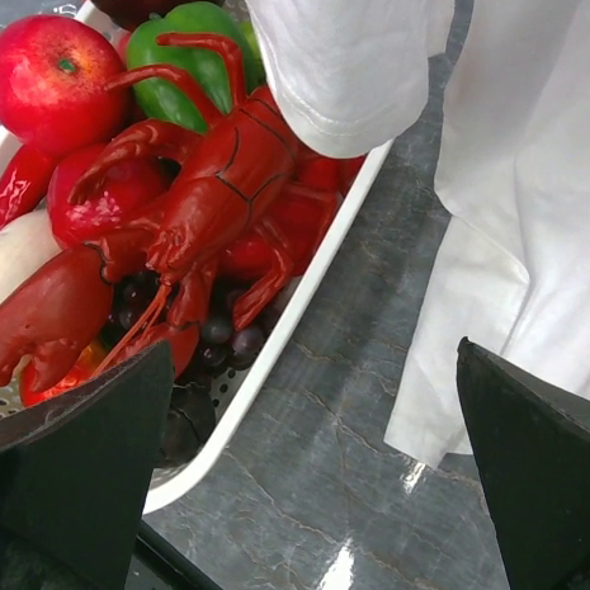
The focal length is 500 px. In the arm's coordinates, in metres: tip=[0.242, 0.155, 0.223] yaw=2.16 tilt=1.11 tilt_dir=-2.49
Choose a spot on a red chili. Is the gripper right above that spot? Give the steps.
Red chili: at (22, 187)
Going straight down, the gripper lands at: (357, 384)
Offset right in the image ≈ -0.211 m
Offset up in the image ≈ 0.127 m
Image right, in the arm's axes = (cos(yaw), sin(yaw)) = (cos(2.16), sin(2.16)) = (-0.556, 0.831)
Image up, in the arm's axes = (-sin(yaw), cos(yaw)) = (-0.831, -0.556)
Move = offset right * image right + offset up * image up = -0.211 * (-0.556, 0.831) + 0.127 * (-0.831, -0.556) = (0.012, -0.246) m
New position = tip + move = (0.242, 0.155) + (0.012, -0.246) = (0.254, -0.091) m
Length of the move = sqrt(0.012^2 + (-0.246)^2) = 0.246 m
Lined up (within 0.02 m)? 0.246 >= 0.02, so no
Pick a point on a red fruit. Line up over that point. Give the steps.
Red fruit: at (50, 64)
Going straight down, the gripper lands at: (357, 384)
Offset right in the image ≈ -0.151 m
Offset up in the image ≈ 0.166 m
Image right, in the arm's axes = (cos(yaw), sin(yaw)) = (cos(2.16), sin(2.16)) = (-0.556, 0.831)
Image up, in the arm's axes = (-sin(yaw), cos(yaw)) = (-0.831, -0.556)
Move = offset right * image right + offset up * image up = -0.151 * (-0.556, 0.831) + 0.166 * (-0.831, -0.556) = (-0.054, -0.218) m
New position = tip + move = (0.242, 0.155) + (-0.054, -0.218) = (0.188, -0.063) m
Length of the move = sqrt((-0.054)^2 + (-0.218)^2) = 0.225 m
Lined up already (within 0.02 m)? 0.225 >= 0.02, so no
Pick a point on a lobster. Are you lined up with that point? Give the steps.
Lobster: at (239, 165)
Going straight down, the gripper lands at: (357, 384)
Offset right in the image ≈ -0.048 m
Offset up in the image ≈ 0.104 m
Image right, in the arm's axes = (cos(yaw), sin(yaw)) = (cos(2.16), sin(2.16)) = (-0.556, 0.831)
Image up, in the arm's axes = (-sin(yaw), cos(yaw)) = (-0.831, -0.556)
Move = offset right * image right + offset up * image up = -0.048 * (-0.556, 0.831) + 0.104 * (-0.831, -0.556) = (-0.060, -0.098) m
New position = tip + move = (0.242, 0.155) + (-0.060, -0.098) = (0.182, 0.057) m
Length of the move = sqrt((-0.060)^2 + (-0.098)^2) = 0.115 m
Lined up (within 0.02 m)? 0.115 >= 0.02, so no
